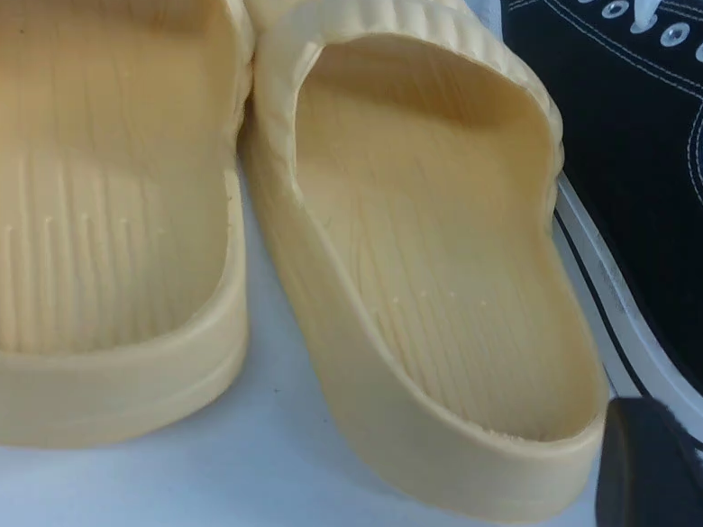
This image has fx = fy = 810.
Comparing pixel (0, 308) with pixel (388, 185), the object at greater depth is pixel (388, 185).
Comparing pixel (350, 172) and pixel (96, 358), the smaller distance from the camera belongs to pixel (96, 358).
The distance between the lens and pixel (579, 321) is 23.1 centimetres.
